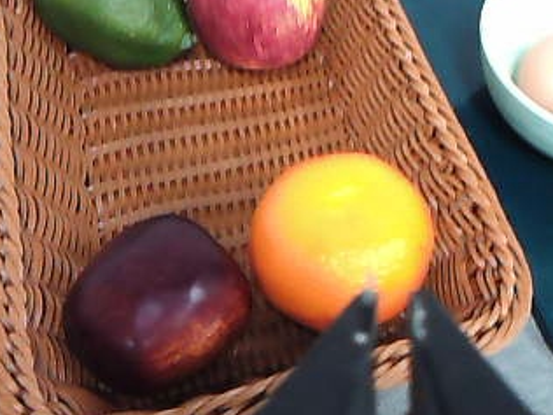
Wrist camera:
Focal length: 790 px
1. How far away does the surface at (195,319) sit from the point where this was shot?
The surface at (195,319) appears at a camera distance of 30.1 cm.
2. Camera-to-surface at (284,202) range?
The camera's distance to the surface at (284,202) comes out to 32.5 cm.
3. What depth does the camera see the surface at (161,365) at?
The surface at (161,365) lies at roughly 30.0 cm from the camera.
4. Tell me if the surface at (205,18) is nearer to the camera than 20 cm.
Nope.
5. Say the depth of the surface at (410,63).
The estimated depth of the surface at (410,63) from the camera is 37.0 cm.
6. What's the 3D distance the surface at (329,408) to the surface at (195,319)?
distance from the surface at (329,408) to the surface at (195,319) is roughly 21.3 cm
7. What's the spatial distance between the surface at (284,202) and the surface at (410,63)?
A straight line from the surface at (284,202) to the surface at (410,63) would be 10.0 cm long.
